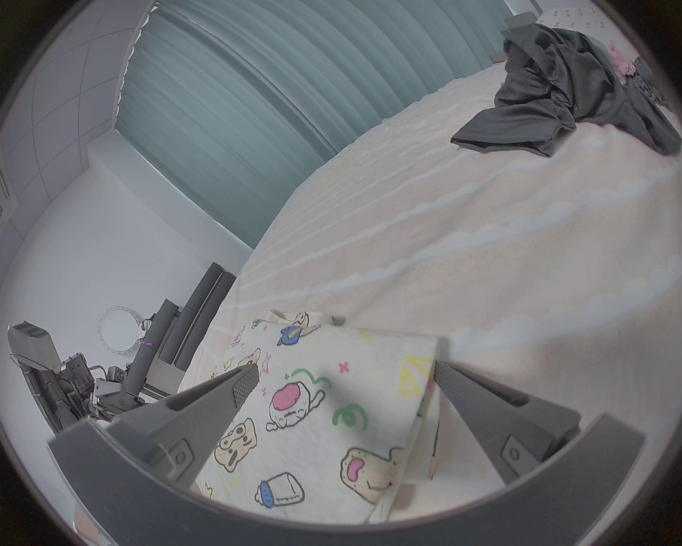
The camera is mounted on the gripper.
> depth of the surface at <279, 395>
11.4 centimeters
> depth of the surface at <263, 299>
36.5 centimeters
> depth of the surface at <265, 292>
38.4 centimeters
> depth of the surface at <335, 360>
10.4 centimeters
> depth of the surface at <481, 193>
14.4 centimeters
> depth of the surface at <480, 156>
17.0 centimeters
